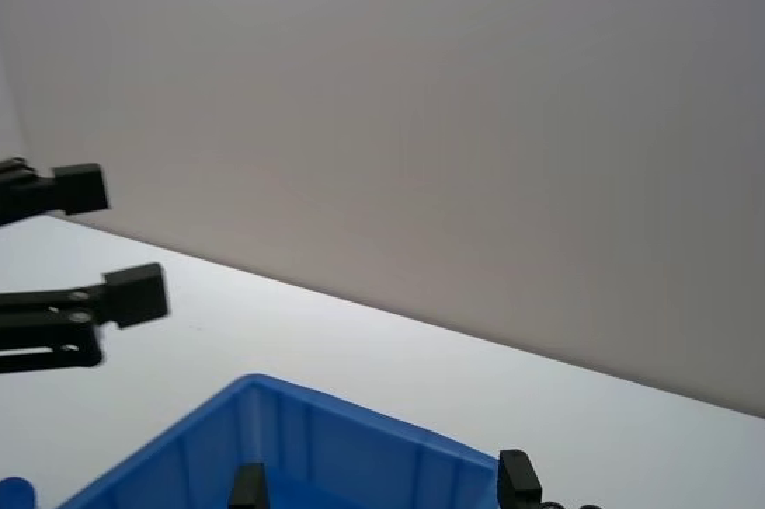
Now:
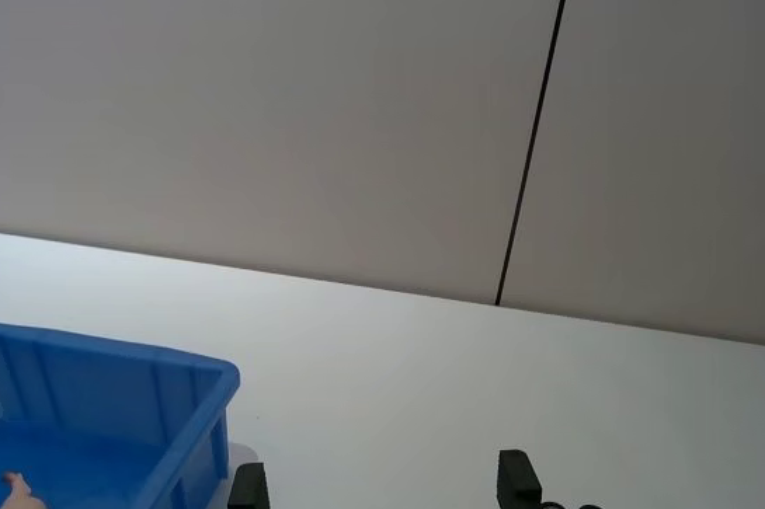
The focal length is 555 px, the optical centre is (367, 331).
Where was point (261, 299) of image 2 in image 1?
[496, 376]
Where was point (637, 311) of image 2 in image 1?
out of view
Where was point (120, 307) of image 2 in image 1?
[358, 365]
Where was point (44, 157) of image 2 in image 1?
[306, 213]
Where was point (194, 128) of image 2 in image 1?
[452, 198]
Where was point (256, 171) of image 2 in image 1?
[507, 245]
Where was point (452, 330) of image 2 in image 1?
[718, 446]
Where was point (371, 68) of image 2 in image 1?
[659, 149]
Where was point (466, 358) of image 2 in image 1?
[741, 486]
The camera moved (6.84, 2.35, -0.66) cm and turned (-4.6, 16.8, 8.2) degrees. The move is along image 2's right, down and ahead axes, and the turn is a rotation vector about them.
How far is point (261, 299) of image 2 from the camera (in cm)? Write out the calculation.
In image 1: (496, 376)
Lens distortion: small
Without the rotation = (496, 376) rotated by (4.6, -16.8, -8.2) degrees = (333, 324)
Disparity in x = 333 - 261 = 72 px
Pixels from centre = 333 - 367 = -34 px
Depth = (focal length * move right - pixels from centre * move ahead) / disparity = (555 * 6.84 - (-34) * (-0.66)) / 72 = (3796.2 - 22.44) / 72 = 3773.76 / 72 = 52.4 cm
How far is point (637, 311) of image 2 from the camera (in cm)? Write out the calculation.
In image 1: out of view, so can't triangulate
Depth ≈ 52.7 cm
